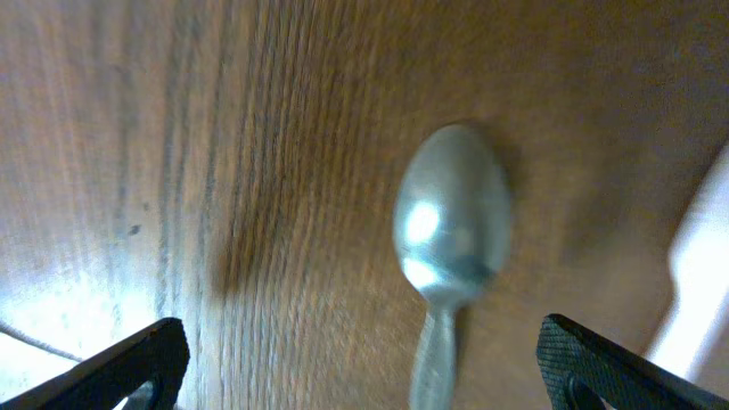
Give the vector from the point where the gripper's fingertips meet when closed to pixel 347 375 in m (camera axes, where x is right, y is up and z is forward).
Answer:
(-0.005, -0.021, 0.024)

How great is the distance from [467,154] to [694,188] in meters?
0.072

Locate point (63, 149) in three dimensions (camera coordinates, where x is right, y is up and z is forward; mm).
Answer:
(-75, 14, 90)

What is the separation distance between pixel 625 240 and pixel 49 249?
0.165 meters

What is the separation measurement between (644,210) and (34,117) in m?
0.166

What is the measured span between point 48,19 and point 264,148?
0.054 metres

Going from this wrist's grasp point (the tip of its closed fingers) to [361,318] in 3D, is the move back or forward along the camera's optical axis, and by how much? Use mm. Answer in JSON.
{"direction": "forward", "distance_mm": 18}

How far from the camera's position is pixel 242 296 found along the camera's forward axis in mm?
107

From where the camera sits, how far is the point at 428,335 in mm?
117

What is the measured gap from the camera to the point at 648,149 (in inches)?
4.09

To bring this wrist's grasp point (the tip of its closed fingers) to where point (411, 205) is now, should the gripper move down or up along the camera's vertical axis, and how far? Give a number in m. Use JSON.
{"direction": "up", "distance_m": 0.034}

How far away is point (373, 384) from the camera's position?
0.398 ft

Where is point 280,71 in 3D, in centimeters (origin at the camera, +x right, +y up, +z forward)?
(-2.0, 3.3, 8.9)

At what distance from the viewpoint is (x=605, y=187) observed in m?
0.106

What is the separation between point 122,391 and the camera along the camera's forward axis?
0.232 feet

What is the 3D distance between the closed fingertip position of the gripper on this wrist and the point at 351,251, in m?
0.023

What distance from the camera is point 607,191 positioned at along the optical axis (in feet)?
0.351

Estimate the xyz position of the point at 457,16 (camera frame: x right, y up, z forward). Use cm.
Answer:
(2.2, 4.6, 8.9)

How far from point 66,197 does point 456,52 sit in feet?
0.346

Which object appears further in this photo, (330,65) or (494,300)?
(494,300)

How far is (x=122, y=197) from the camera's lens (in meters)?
0.095

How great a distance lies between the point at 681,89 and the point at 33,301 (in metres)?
0.188

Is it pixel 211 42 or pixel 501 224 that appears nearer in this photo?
pixel 211 42

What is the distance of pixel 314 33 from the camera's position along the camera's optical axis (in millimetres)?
87

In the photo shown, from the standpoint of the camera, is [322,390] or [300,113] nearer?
[300,113]
